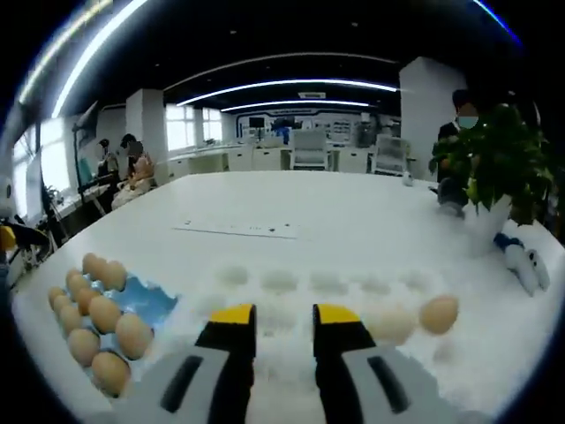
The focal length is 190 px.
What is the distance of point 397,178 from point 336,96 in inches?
225.09

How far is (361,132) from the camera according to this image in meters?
2.640

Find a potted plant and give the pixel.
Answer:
(494,163)

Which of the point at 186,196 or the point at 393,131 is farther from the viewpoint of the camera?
the point at 393,131

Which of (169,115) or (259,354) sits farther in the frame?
(169,115)

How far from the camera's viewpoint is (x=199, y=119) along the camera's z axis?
516.8 centimetres

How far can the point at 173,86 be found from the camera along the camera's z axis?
2.889 meters

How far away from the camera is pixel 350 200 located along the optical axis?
0.481 meters

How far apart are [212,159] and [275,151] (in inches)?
59.74

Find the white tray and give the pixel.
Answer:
[327,283]

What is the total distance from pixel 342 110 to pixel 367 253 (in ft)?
20.966

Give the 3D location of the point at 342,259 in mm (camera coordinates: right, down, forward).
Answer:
(82, 59, 255)

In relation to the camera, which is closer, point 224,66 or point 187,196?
point 187,196

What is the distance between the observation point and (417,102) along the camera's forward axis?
197.7 cm

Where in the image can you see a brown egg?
(439,314)

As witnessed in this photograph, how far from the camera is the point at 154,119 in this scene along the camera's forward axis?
114.74 inches

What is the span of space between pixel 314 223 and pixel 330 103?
20.556 ft

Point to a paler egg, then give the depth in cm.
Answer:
(391,325), 10.7 cm

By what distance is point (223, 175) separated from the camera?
86.6 centimetres

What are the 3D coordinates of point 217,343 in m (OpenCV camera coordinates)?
(-0.028, 0.052, 0.061)

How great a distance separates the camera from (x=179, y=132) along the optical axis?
446.5cm
